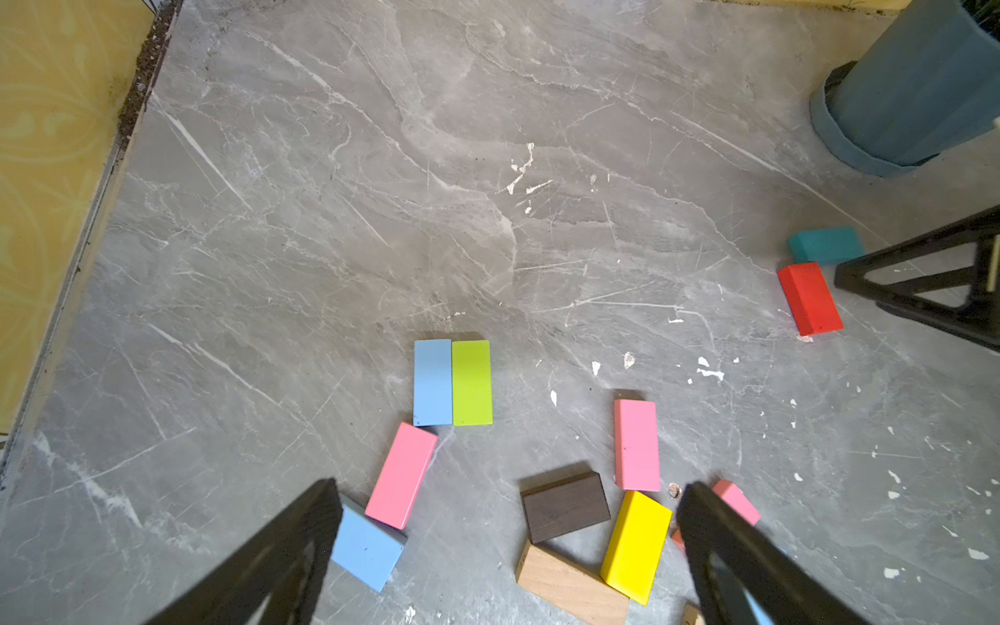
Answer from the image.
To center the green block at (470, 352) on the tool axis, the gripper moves 25 millimetres to the left and 70 millimetres down.
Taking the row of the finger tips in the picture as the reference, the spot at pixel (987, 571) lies below it.
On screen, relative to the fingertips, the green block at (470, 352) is higher.
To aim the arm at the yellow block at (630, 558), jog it 89 millimetres to the right and 171 millimetres down.
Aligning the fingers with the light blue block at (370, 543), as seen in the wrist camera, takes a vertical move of 153 millimetres down.
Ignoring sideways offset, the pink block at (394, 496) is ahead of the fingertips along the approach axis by 98 millimetres.
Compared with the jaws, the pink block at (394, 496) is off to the left.
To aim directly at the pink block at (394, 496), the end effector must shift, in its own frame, down.
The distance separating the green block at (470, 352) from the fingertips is 183 millimetres.
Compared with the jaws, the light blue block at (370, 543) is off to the left.
